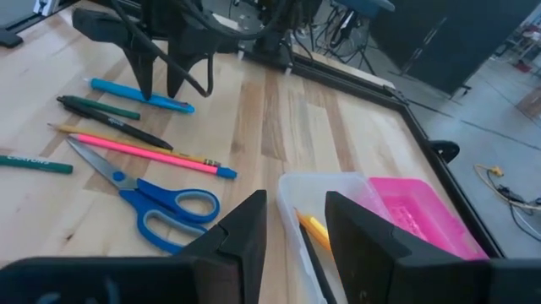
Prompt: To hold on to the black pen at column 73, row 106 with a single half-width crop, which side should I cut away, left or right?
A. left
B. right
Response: B.

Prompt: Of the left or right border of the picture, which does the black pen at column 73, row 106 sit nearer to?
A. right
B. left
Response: B.

